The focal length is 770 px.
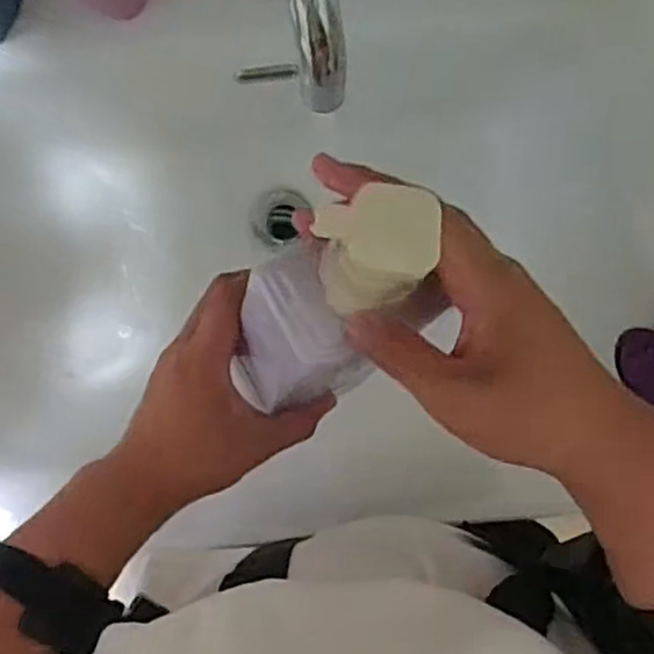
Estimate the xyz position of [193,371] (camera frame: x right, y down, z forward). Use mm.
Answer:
(-71, 24, 409)

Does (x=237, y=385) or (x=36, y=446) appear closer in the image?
(x=237, y=385)

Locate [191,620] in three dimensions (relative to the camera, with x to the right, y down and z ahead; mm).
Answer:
(-54, 118, 303)

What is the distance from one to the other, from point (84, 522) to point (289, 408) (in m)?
0.128

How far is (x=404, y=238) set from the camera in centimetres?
28.3

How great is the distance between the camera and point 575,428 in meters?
0.305

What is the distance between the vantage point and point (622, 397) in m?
0.311

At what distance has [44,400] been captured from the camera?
661mm

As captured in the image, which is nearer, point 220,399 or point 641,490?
point 641,490

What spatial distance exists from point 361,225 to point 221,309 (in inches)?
5.71

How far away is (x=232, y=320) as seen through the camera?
411 millimetres

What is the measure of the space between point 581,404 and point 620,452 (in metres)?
0.024

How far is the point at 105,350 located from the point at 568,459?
19.97 inches

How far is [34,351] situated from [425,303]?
0.457 metres

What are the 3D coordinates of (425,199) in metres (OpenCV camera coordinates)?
(0.036, -0.046, 0.283)

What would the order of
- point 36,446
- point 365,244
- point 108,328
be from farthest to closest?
1. point 108,328
2. point 36,446
3. point 365,244

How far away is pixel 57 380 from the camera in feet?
2.215

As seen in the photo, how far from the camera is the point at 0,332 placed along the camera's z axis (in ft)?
2.116

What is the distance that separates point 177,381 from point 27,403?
0.970ft

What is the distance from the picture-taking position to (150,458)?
0.411 meters

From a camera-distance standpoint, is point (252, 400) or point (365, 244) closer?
point (365, 244)

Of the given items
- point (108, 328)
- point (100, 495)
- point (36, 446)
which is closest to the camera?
point (100, 495)

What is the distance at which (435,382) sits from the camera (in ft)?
1.033
